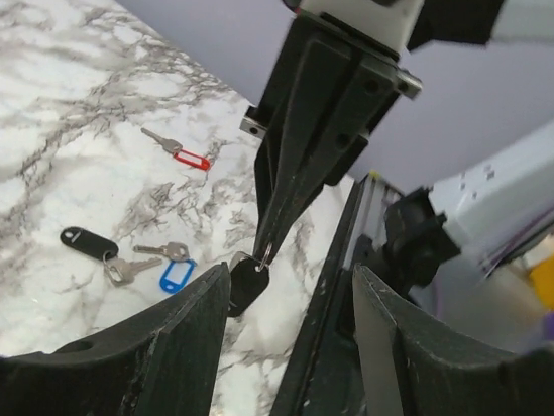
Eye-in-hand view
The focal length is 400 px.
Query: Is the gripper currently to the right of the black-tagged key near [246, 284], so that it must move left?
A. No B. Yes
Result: B. Yes
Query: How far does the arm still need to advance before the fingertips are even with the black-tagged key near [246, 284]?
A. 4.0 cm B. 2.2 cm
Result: A. 4.0 cm
